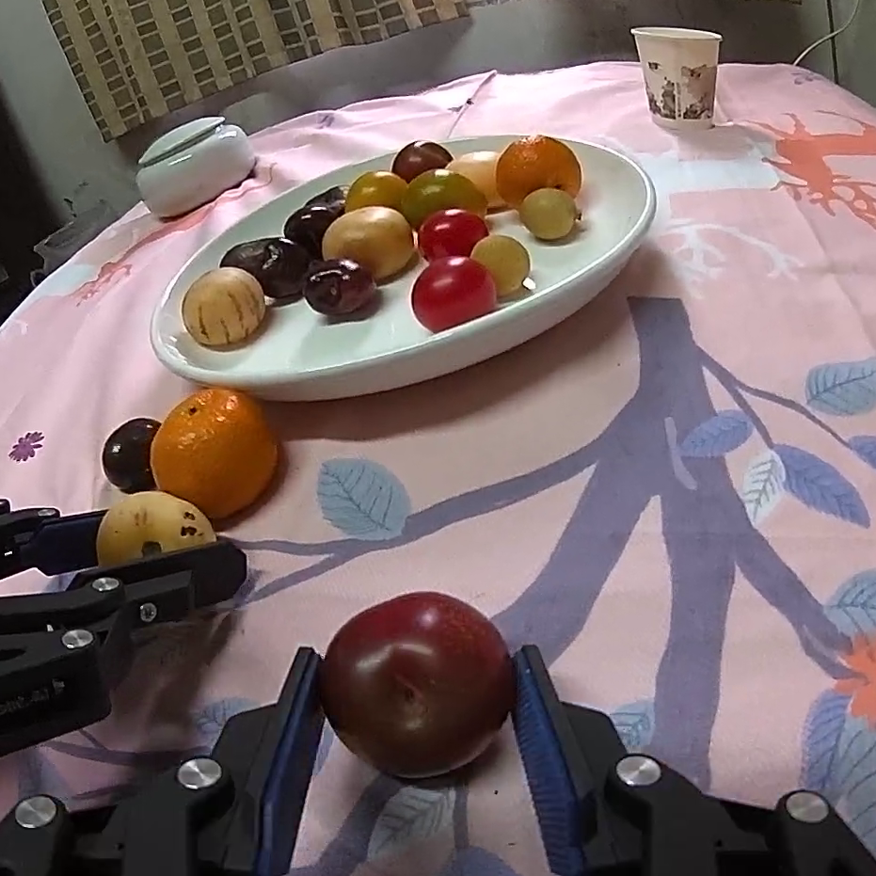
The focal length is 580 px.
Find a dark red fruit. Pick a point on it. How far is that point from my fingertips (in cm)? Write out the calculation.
Where the fingertips would meet: at (426, 676), depth ≈ 12.9 cm
Dark red fruit: at (416, 681), depth ≈ 10.6 cm
Forward = object depth - fingertip depth = 10.6 - 12.9 = -2.3 cm
Right of the fingertips ≈ -0.2 cm
Down from the fingertips ≈ -0.6 cm
Distance = √(forward² + right² + down²) = √((-2.3)² + (-0.2)² + (-0.6)²) = 2.4 cm
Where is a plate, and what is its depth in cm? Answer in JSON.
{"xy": [363, 367], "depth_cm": 17.9}
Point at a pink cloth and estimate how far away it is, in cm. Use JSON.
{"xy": [829, 502], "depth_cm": 13.6}
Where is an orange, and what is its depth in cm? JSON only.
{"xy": [212, 448], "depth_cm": 18.5}
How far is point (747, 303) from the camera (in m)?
0.197
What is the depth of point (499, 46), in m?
0.854
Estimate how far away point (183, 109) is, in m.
1.067
